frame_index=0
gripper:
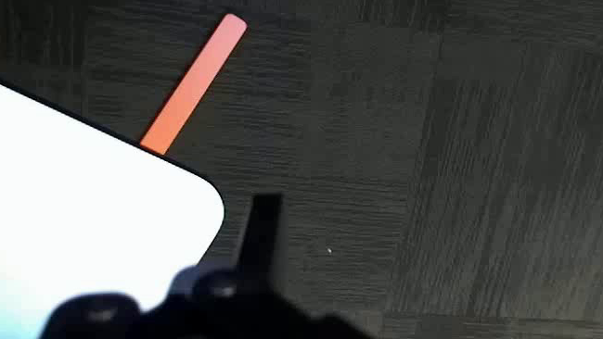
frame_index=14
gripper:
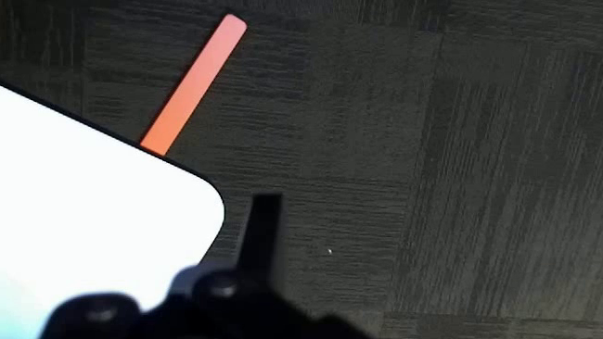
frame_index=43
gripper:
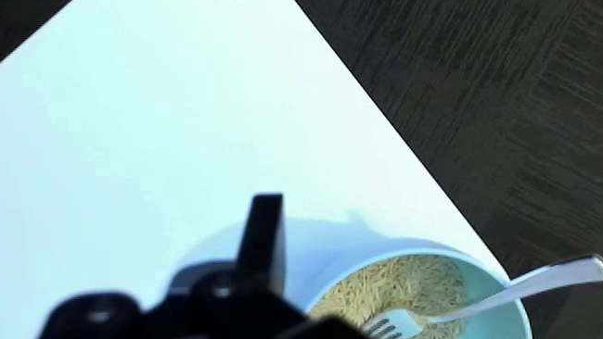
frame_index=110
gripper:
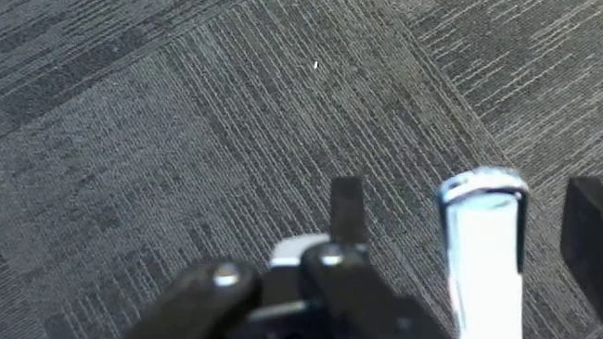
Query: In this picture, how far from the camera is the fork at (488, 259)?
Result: 14 cm
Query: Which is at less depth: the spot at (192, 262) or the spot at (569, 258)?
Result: the spot at (569, 258)
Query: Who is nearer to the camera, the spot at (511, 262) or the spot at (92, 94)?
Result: the spot at (511, 262)
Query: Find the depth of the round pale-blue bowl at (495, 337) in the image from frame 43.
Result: 44 cm
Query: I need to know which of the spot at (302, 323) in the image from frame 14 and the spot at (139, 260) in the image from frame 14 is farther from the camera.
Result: the spot at (139, 260) in the image from frame 14
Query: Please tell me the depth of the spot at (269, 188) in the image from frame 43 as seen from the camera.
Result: 44 cm
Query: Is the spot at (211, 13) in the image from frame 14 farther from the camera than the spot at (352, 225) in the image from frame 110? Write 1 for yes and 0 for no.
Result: 1
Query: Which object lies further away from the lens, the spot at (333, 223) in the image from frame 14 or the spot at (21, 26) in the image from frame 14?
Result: the spot at (333, 223) in the image from frame 14
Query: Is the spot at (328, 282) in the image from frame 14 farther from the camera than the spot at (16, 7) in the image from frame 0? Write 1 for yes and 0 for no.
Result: 1
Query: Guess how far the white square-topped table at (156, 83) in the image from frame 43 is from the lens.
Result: 41 cm
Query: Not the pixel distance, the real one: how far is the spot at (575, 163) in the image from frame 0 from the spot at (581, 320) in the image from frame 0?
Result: 42 cm
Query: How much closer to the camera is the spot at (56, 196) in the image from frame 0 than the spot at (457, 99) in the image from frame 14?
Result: 72 cm
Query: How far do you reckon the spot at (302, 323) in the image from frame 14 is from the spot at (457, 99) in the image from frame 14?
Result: 127 cm
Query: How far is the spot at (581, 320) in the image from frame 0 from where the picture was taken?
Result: 159 cm
